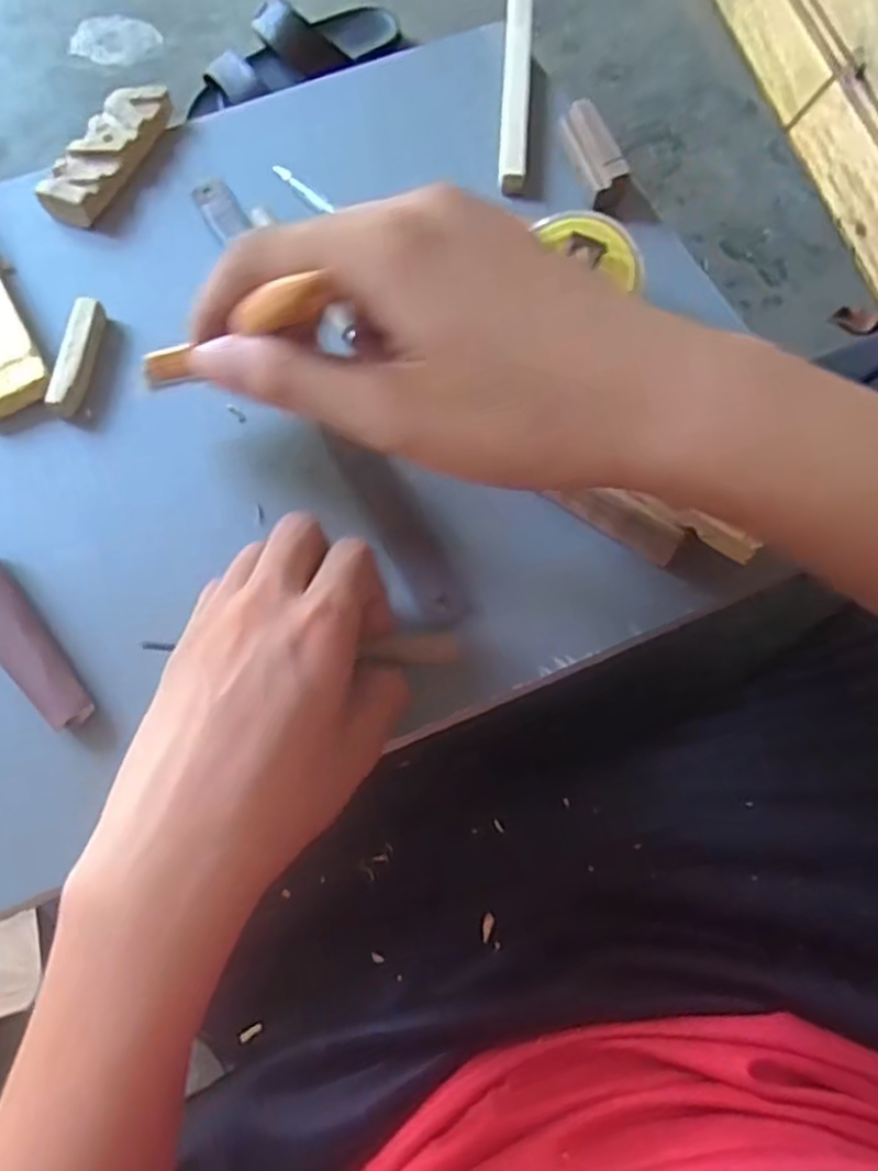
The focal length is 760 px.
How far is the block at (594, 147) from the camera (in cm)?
43.2
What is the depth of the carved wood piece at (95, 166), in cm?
45.5
